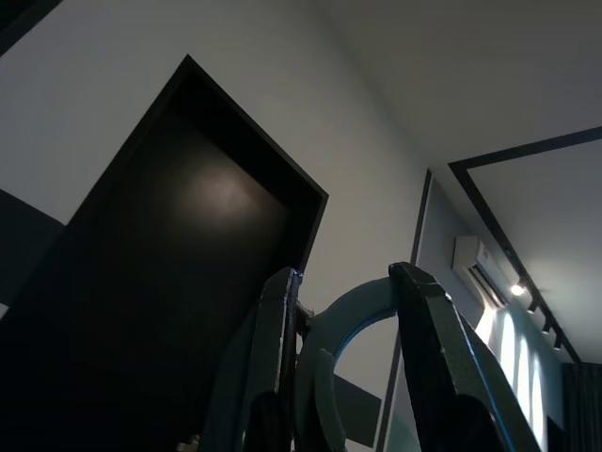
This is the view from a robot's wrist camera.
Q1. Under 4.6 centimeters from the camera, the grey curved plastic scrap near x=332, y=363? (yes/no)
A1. no

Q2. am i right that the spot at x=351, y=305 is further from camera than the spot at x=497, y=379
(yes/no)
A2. yes

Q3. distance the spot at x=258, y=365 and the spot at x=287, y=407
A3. I get 0.9 centimeters.

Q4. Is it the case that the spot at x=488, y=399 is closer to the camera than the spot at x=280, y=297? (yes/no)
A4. yes

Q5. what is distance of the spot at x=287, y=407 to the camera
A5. The spot at x=287, y=407 sits about 6.6 centimeters away.

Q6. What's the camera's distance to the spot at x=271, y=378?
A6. 6.8 centimeters or so.

